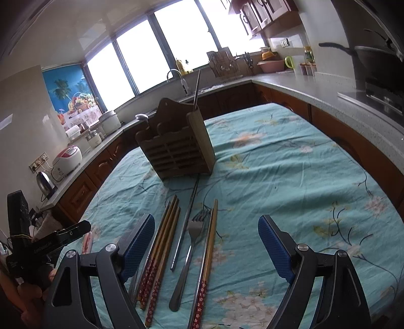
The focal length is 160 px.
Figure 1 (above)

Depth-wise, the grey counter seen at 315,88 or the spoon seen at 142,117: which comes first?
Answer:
the spoon
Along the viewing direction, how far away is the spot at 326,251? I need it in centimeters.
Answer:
about 11.7 cm
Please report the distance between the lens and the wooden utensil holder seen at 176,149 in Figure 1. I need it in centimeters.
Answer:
about 30.4 cm
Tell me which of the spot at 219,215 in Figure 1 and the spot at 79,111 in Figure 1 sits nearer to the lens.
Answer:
the spot at 219,215 in Figure 1
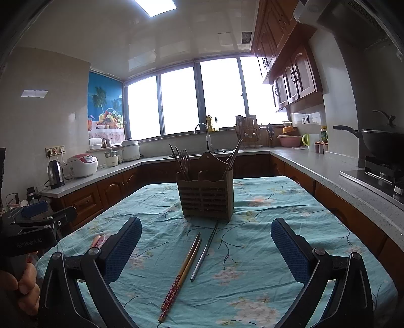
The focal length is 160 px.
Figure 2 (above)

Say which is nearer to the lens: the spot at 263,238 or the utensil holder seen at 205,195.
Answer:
the spot at 263,238
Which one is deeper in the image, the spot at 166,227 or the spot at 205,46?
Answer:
the spot at 205,46
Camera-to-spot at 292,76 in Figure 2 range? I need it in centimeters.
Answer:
about 98.9 cm
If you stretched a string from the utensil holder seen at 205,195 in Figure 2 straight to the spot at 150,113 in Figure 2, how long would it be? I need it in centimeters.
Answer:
about 221.4 cm
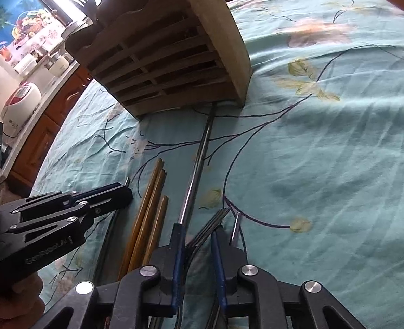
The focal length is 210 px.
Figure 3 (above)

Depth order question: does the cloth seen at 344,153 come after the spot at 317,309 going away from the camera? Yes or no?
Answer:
yes
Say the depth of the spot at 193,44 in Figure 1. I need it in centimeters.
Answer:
about 142.7 cm
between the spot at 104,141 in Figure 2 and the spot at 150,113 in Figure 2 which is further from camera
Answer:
the spot at 150,113 in Figure 2
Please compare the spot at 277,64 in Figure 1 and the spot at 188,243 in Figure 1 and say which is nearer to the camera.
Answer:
the spot at 188,243 in Figure 1
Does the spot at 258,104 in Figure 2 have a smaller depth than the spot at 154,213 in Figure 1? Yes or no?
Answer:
no
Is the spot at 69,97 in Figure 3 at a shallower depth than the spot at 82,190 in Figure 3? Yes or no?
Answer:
no
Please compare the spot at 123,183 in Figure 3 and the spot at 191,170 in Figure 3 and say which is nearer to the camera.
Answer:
the spot at 191,170 in Figure 3
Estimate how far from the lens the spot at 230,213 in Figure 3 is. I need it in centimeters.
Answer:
about 12.3 cm
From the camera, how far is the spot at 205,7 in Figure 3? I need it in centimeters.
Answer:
about 11.6 cm
